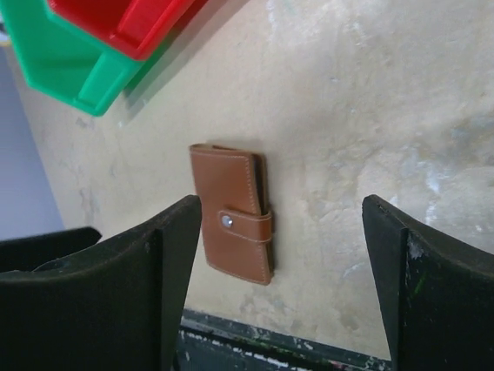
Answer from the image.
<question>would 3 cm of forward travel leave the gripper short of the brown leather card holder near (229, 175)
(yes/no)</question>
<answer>Yes.</answer>
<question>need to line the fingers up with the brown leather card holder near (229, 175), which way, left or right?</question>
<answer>Left.</answer>
